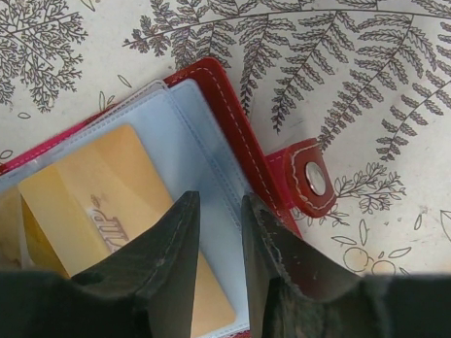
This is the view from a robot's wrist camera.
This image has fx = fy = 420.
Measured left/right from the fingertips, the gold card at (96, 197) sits 4.7 centimetres to the left.
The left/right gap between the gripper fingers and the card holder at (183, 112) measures 1.3 centimetres to the left.
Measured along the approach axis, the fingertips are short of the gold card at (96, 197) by 0.8 centimetres.
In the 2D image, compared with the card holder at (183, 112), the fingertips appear lower.
